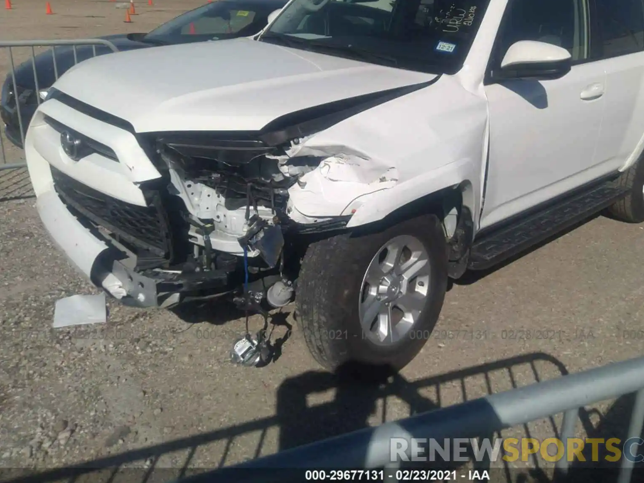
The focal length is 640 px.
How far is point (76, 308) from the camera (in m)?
3.85
